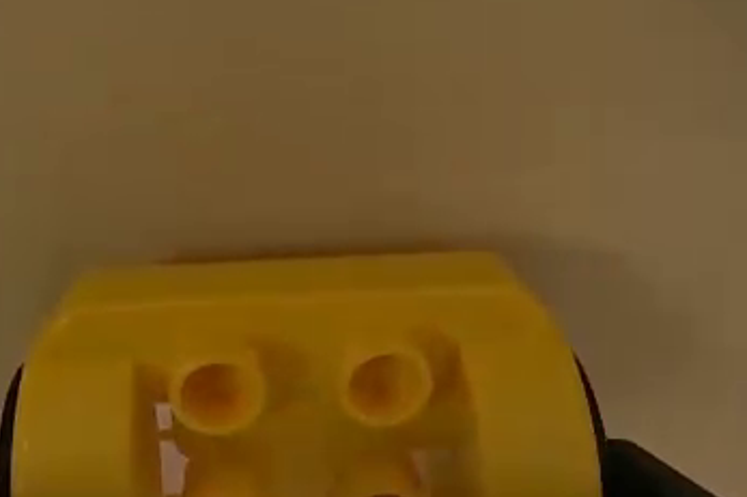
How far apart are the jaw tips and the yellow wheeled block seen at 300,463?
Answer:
0.3 inches
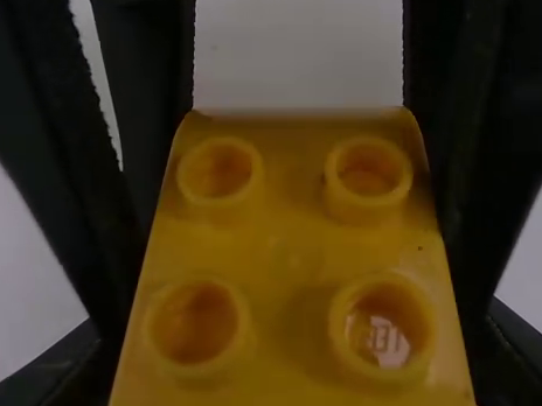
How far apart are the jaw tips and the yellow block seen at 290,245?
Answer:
1.6 inches
